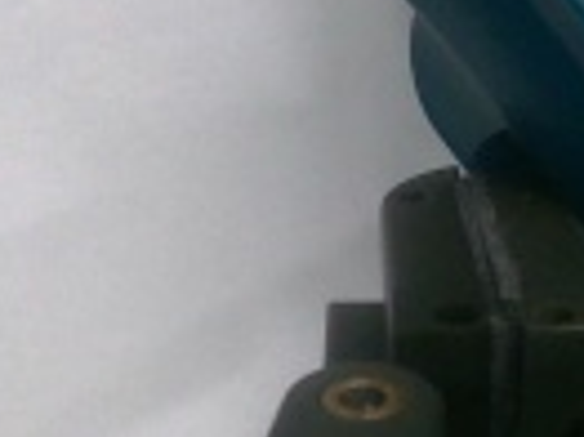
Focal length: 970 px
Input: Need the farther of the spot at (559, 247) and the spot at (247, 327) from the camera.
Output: the spot at (247, 327)
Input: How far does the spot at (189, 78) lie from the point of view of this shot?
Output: approximately 0.139 m
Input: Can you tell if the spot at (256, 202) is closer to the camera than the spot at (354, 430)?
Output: no
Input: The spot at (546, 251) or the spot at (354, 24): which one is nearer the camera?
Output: the spot at (546, 251)
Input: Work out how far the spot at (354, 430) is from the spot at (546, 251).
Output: approximately 0.029 m
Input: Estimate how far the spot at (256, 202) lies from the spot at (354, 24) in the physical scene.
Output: approximately 0.032 m
